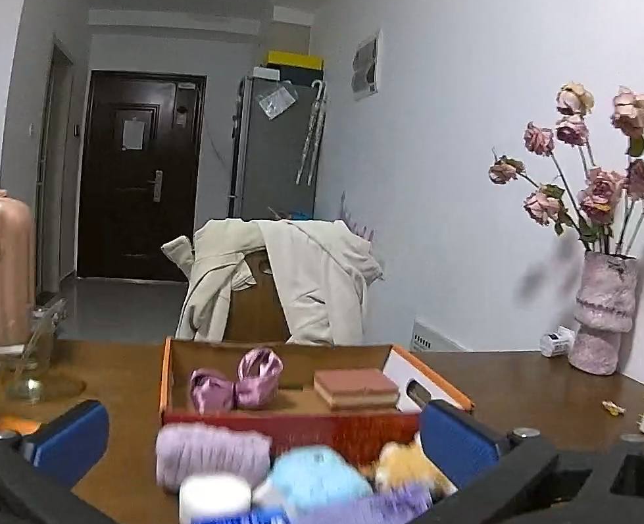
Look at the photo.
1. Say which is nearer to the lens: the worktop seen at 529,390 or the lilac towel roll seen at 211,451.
For the worktop seen at 529,390 versus the lilac towel roll seen at 211,451, closer to the camera is the lilac towel roll.
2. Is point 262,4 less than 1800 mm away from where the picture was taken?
no
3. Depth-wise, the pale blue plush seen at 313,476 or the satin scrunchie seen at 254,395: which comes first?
In this photo, of the pale blue plush seen at 313,476 and the satin scrunchie seen at 254,395, the one closer to the camera is the pale blue plush.
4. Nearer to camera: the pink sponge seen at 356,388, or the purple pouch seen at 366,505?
Of the pink sponge seen at 356,388 and the purple pouch seen at 366,505, the camera is closer to the purple pouch.
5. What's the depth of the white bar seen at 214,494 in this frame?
The estimated depth of the white bar seen at 214,494 from the camera is 356 mm.
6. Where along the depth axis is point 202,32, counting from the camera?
Point 202,32 is at a depth of 4363 mm.
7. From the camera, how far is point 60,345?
Point 60,345 is at a depth of 715 mm.
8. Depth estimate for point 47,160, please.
In camera coordinates, point 47,160 has a depth of 3524 mm.
